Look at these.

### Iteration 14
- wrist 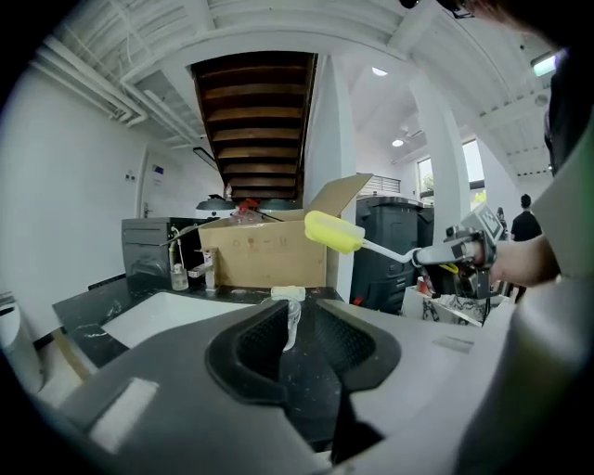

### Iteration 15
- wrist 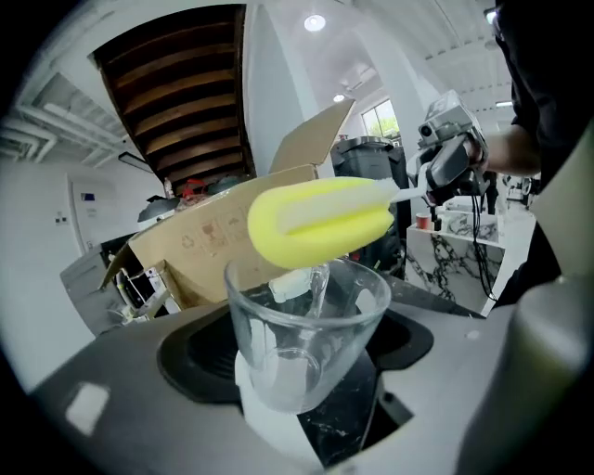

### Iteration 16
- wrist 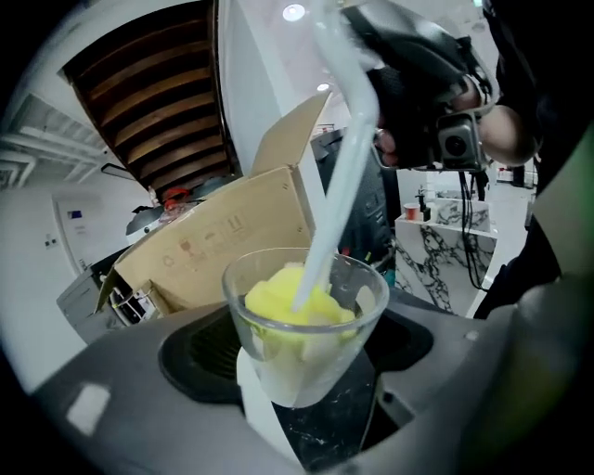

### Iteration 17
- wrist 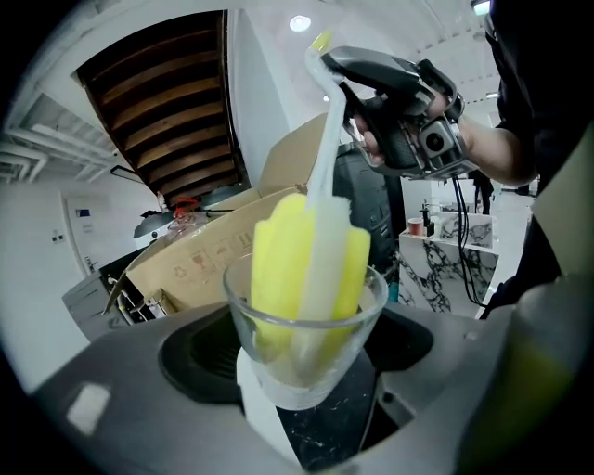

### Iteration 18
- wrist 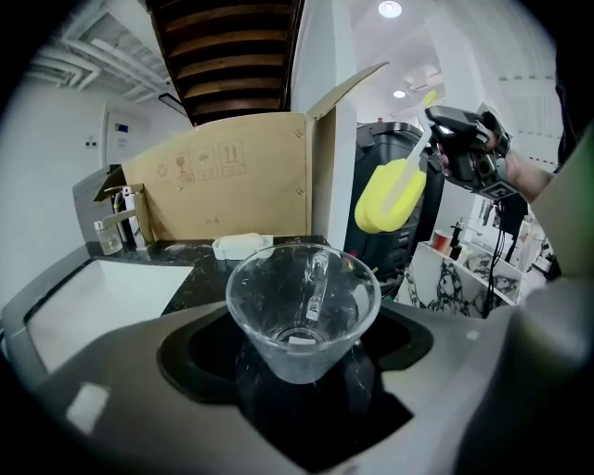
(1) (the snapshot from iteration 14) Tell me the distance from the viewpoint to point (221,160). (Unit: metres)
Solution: 1.78 meters
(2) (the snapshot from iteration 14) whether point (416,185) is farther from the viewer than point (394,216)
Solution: Yes
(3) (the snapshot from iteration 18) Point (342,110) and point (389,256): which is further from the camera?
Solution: Point (389,256)
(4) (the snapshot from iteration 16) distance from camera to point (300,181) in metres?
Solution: 0.61 meters
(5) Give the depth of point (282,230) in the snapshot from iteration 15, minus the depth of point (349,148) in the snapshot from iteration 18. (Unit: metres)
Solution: -0.44 meters
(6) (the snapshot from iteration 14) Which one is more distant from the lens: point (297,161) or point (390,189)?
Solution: Point (390,189)
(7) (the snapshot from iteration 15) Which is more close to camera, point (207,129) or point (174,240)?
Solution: Point (174,240)
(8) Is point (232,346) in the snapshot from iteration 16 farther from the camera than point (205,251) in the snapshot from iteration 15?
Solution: No
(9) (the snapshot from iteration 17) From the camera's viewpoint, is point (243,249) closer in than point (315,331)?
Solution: No
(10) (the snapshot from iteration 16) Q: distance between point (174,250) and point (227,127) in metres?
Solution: 2.18 meters
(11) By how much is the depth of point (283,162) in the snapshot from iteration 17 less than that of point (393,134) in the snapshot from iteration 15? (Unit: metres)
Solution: 2.62 meters
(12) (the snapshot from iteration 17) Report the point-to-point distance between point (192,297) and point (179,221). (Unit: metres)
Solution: 0.44 meters
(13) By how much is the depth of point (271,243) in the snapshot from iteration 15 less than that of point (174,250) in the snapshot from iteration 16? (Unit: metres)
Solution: 0.19 meters
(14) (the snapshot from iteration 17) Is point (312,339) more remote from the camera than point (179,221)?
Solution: No
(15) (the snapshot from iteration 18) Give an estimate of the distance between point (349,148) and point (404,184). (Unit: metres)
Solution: 0.50 meters
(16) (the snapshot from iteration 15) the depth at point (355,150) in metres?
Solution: 0.70 meters
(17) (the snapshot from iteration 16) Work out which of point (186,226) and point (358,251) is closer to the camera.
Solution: Point (186,226)
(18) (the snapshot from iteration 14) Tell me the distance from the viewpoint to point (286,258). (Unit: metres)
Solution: 0.53 meters
